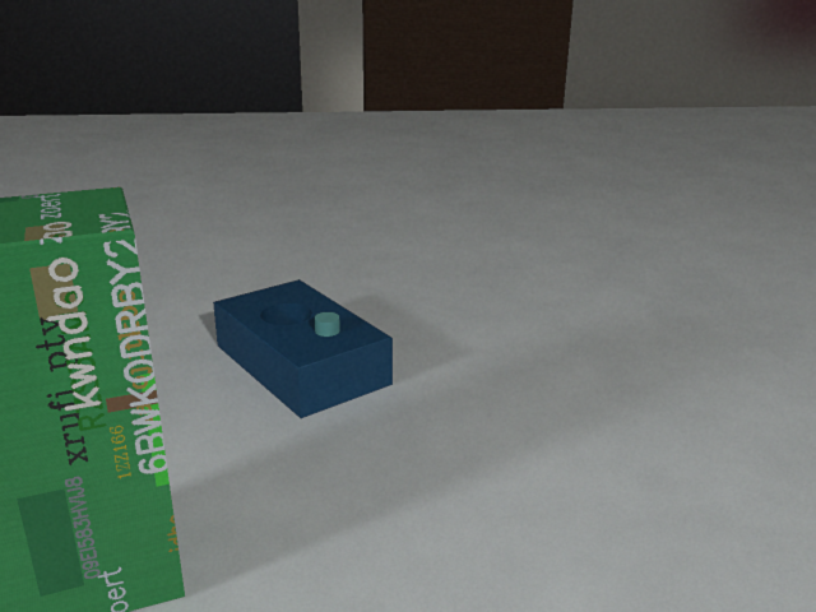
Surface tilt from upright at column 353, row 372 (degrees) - 0°
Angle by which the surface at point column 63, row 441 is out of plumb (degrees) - 0°
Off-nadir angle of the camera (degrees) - 65°
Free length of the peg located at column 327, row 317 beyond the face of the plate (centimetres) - 0.8 centimeters
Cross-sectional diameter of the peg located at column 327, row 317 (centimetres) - 1.3 centimeters
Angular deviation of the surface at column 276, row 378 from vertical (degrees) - 0°
